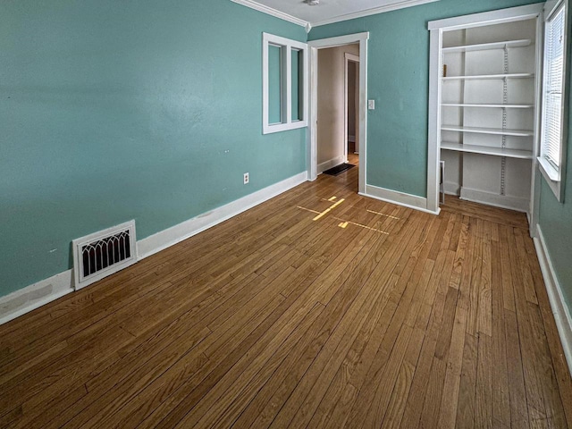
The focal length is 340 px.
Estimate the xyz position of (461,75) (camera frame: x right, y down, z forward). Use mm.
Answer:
(2166, -1714, 4246)

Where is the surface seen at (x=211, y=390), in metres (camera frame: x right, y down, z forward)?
(-0.36, 0.85, 1.66)

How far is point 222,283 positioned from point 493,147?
11.7 feet

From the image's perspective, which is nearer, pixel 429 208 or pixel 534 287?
pixel 534 287

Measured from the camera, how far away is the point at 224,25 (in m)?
3.58

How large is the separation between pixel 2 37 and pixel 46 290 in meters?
1.61

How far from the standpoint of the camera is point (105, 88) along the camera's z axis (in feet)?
8.52

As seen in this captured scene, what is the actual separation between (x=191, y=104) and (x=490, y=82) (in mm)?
3404

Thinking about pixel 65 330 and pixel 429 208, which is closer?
pixel 65 330

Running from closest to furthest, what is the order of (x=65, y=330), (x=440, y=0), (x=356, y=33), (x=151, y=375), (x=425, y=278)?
(x=151, y=375) < (x=65, y=330) < (x=425, y=278) < (x=440, y=0) < (x=356, y=33)

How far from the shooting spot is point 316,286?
2568mm

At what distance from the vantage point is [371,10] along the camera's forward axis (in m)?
4.20

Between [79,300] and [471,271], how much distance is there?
2952 millimetres

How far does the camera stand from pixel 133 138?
2855 millimetres

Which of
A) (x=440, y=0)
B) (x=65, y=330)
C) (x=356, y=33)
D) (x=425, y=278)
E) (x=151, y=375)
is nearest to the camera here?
(x=151, y=375)

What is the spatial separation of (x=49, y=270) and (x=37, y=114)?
1057 millimetres

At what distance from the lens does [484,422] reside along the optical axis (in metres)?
1.46

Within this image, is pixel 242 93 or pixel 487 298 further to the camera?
pixel 242 93

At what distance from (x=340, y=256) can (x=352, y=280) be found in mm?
408

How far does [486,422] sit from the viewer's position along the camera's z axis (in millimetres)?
1460

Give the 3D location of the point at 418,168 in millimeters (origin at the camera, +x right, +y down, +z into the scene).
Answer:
(1620, -562, 4203)

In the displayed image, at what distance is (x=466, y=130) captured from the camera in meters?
4.00

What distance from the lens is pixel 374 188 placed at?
4.71 m
